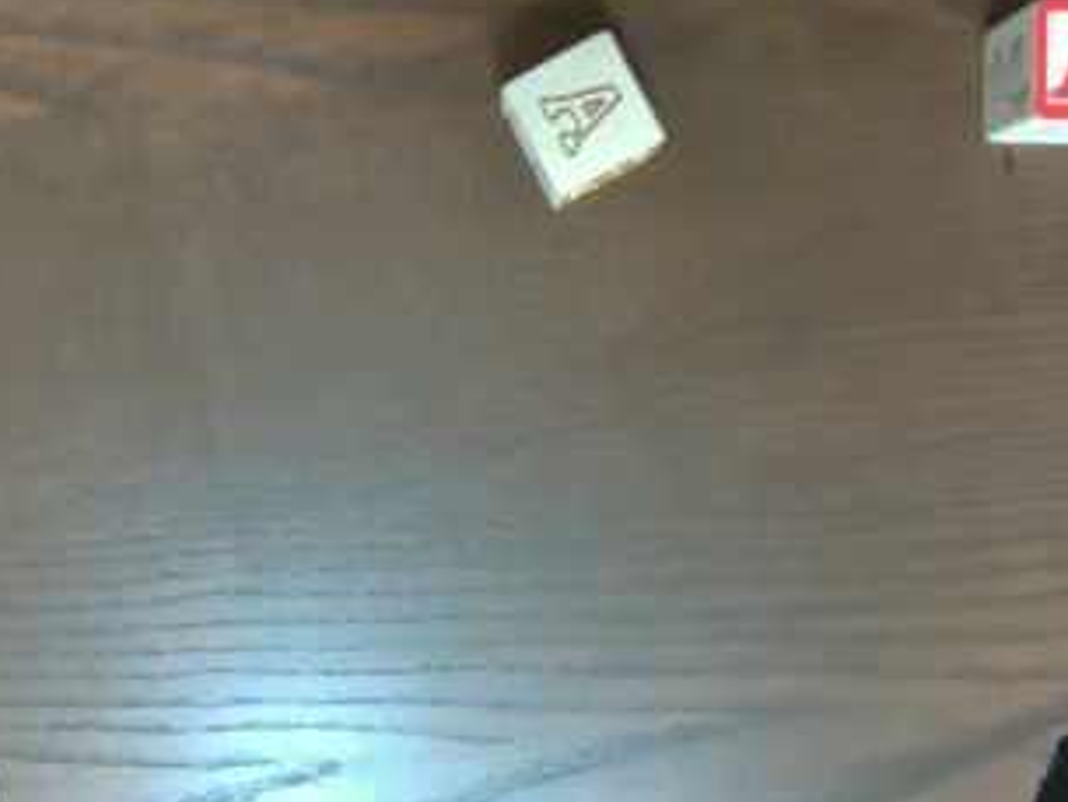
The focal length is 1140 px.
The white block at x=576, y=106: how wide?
31 millimeters.
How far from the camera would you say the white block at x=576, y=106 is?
274 millimeters.
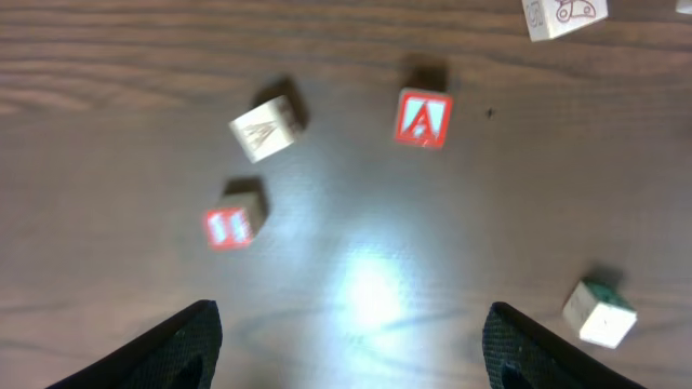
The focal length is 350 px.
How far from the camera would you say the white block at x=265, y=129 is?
224 millimeters.
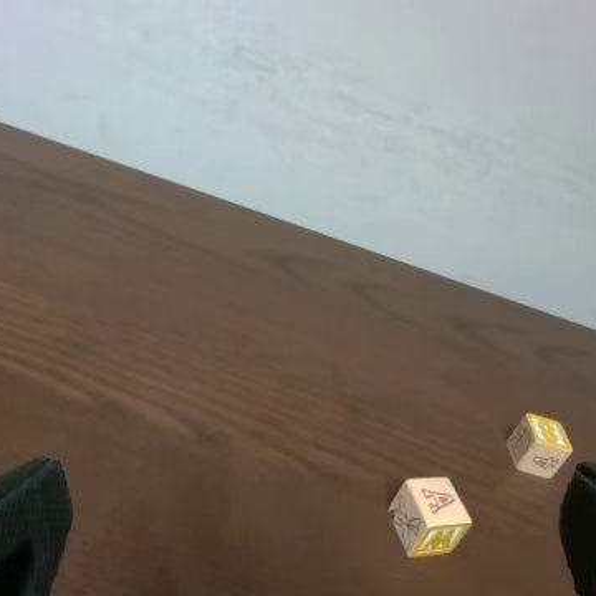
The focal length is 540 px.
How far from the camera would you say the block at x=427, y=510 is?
288 millimeters.
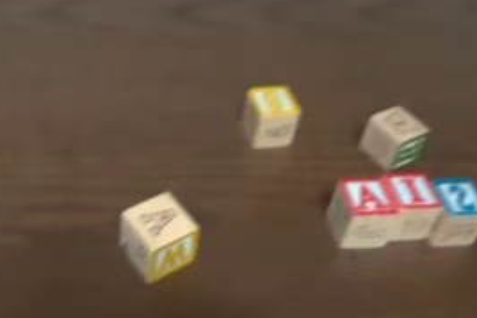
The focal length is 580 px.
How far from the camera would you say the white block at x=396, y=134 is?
390 millimeters.
